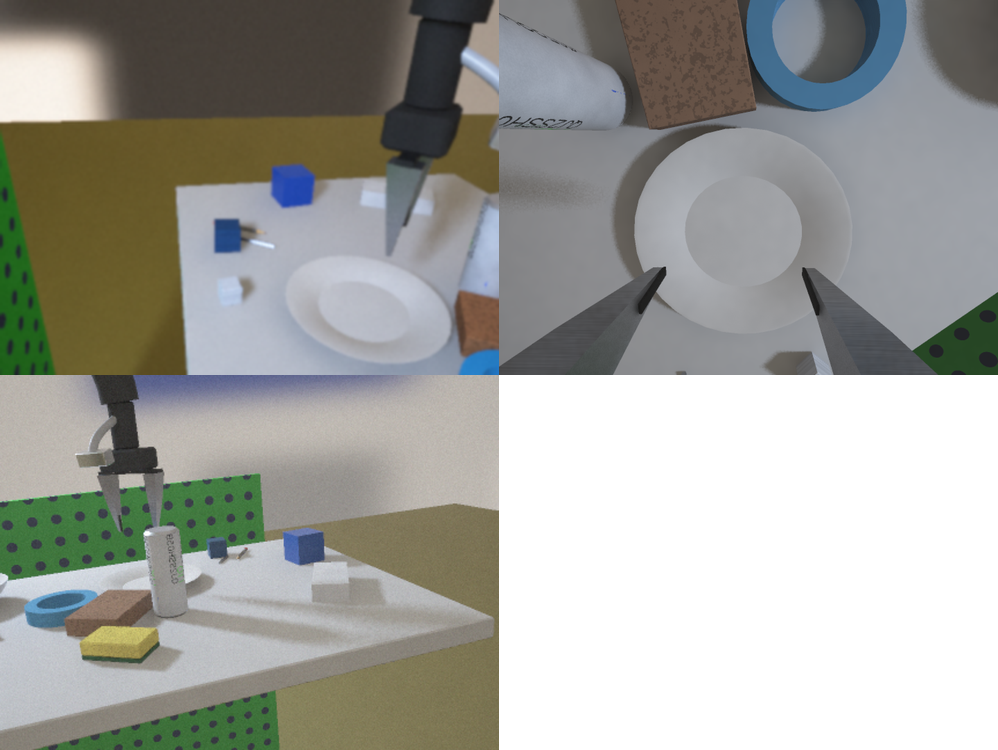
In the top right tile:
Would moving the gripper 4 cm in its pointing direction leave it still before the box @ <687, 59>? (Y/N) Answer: Y
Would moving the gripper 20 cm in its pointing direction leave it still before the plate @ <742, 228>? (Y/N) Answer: N
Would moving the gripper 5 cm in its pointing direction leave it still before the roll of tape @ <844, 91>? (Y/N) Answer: Y
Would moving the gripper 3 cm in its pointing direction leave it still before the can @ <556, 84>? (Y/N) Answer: N
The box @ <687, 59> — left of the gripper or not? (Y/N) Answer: Y
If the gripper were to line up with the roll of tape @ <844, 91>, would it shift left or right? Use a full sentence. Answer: In this image, the roll of tape @ <844, 91> sits on the gripper's right.
